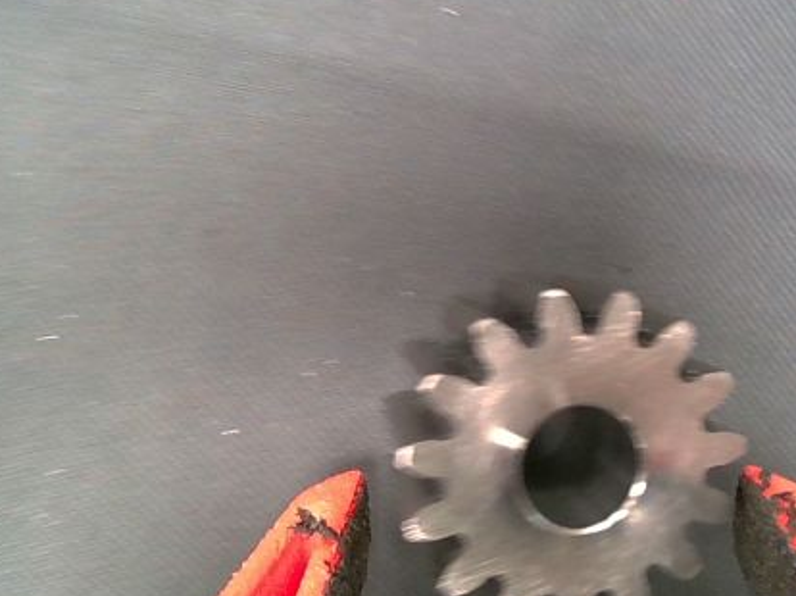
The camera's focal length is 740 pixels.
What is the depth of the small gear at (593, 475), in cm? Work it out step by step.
Physical size ≈ 3.8 cm
Opposite edges: (419, 391), (691, 522)
Size in the image = √((691 - 419)² + (522 - 391)²) = 302 px
Depth = focal length × physical size / size in the image = 740 × 3.8 / 302 = 9.3 cm
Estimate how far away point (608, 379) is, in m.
0.09
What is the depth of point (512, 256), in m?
0.11
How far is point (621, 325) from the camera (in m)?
0.09
